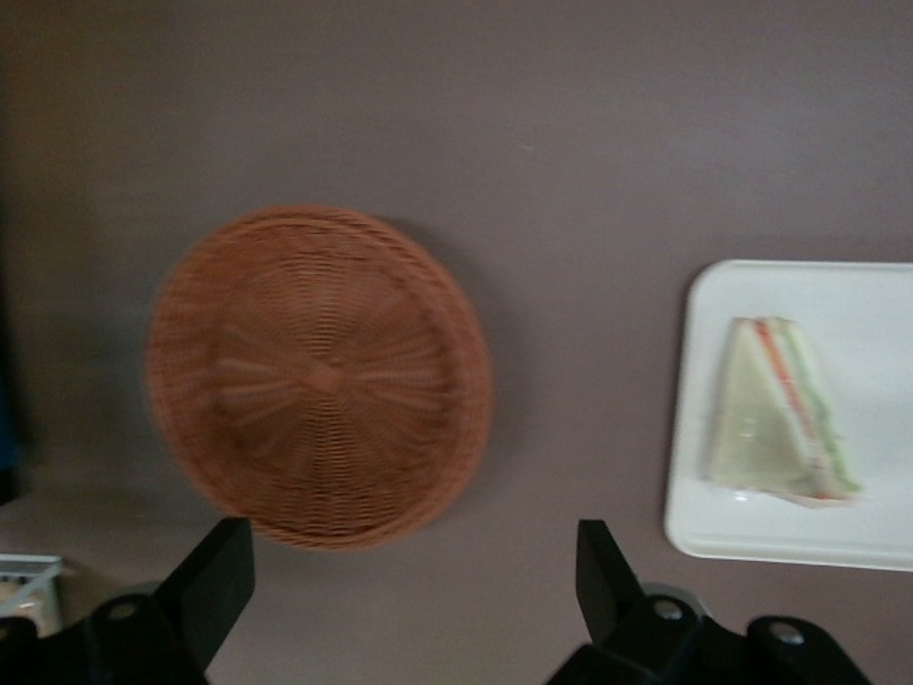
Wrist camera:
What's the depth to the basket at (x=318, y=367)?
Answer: 48.7 cm.
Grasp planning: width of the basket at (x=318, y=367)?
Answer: 29.2 cm.
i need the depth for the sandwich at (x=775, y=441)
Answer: 46.9 cm.
